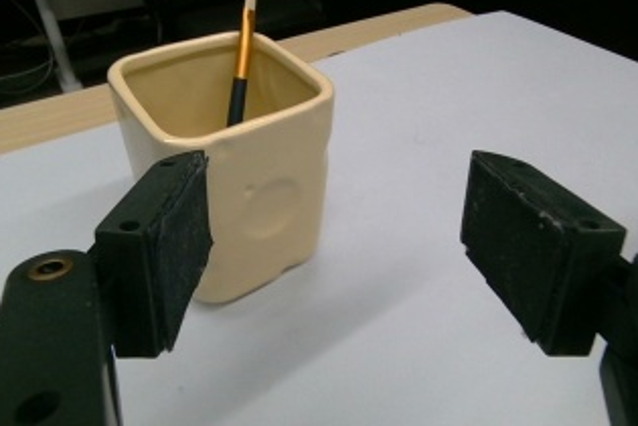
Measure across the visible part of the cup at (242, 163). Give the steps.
Real size ≈ 12.9 cm
Endpoints: (206, 37), (275, 277)
Size in pixels = √((275 - 206)² + (277 - 37)²) = 250 px
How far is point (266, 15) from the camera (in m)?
1.099
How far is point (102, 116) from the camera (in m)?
0.396
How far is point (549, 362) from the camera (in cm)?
21.7
